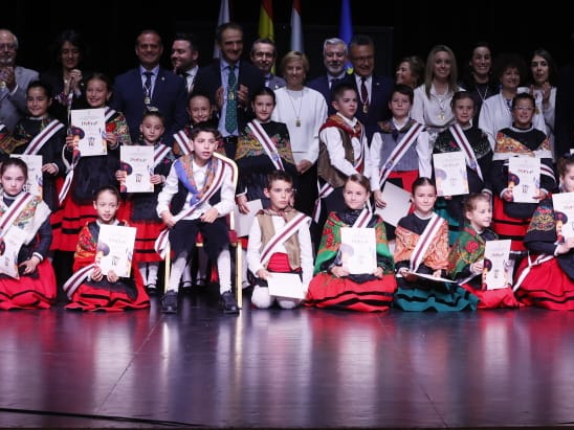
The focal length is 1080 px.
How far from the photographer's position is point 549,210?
273 inches

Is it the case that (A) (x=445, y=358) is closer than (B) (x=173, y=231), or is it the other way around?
(A) (x=445, y=358)

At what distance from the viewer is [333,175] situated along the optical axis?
7.23 metres

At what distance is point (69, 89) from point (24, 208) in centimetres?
120

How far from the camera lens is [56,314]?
6300mm

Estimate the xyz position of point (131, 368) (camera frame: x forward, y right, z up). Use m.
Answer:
(4.38, -0.60, -0.60)

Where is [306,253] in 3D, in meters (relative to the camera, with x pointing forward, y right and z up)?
(6.77, 0.12, -0.24)

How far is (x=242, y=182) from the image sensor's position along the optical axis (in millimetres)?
7099

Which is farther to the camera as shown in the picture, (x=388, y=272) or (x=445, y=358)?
(x=388, y=272)

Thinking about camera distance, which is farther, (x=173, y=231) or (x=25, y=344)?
(x=173, y=231)

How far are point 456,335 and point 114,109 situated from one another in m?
3.01

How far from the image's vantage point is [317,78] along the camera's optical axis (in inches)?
310

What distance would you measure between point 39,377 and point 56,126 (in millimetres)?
3444

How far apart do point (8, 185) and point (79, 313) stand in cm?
105

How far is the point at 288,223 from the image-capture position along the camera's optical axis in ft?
22.2

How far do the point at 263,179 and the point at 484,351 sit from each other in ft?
8.53

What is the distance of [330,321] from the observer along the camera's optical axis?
19.8ft

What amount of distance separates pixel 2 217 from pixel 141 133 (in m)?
1.02

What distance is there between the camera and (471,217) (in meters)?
6.87

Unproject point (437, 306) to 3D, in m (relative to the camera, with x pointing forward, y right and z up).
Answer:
(6.59, 0.91, -0.56)

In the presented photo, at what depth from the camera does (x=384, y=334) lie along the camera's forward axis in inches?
217
